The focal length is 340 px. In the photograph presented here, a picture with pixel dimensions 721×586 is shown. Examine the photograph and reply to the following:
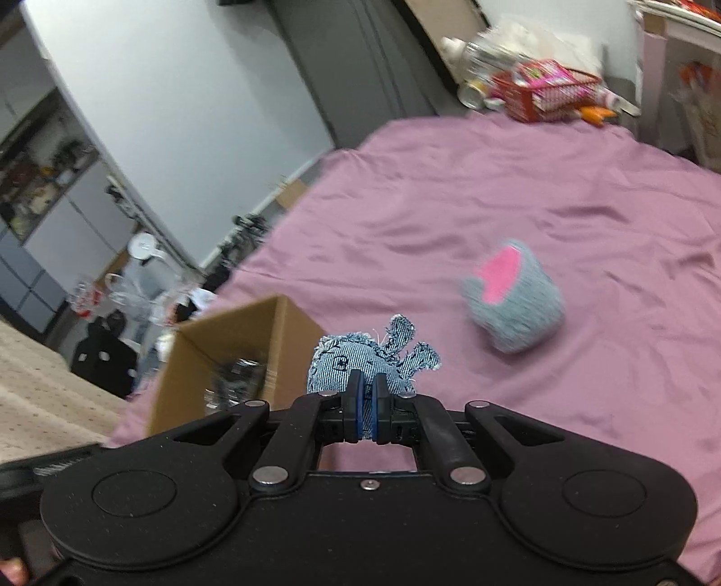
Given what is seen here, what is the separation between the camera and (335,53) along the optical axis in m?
1.14

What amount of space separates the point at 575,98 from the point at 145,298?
5.838 ft

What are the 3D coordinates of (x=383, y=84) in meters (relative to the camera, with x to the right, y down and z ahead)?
(0.056, -0.855, 1.159)

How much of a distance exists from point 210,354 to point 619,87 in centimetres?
104.6

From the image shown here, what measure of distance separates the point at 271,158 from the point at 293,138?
160 millimetres

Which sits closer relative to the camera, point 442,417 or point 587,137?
point 442,417

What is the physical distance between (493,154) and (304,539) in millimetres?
512

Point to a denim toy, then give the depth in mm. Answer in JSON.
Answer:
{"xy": [360, 360], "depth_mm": 147}

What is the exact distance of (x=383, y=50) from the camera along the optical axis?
101.7 centimetres

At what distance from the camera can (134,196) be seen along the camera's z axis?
3.574ft

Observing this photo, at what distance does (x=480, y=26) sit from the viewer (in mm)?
715

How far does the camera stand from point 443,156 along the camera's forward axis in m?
0.48

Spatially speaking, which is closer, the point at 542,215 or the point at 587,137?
the point at 542,215

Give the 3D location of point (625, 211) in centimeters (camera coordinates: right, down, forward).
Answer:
(29.4, -9.9, 29.6)

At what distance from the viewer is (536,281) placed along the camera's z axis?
0.23m

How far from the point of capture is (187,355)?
0.33 meters

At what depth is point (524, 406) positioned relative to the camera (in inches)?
9.22

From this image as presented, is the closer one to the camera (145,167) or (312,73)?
(145,167)
